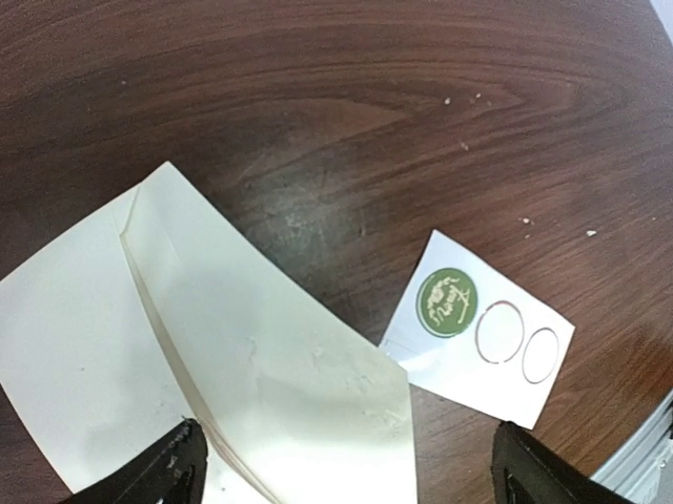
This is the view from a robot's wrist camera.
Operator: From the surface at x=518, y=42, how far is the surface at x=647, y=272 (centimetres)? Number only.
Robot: 19.6
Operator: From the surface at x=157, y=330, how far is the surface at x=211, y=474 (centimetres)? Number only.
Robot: 6.7
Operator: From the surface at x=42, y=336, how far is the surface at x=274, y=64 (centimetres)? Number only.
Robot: 16.0
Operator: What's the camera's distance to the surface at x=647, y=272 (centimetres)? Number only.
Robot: 20.8
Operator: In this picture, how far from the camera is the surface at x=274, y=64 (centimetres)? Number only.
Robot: 14.2
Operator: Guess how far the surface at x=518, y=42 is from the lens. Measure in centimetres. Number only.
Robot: 18.1
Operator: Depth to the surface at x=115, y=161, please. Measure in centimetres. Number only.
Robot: 12.3
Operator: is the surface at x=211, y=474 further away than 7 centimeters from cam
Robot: yes
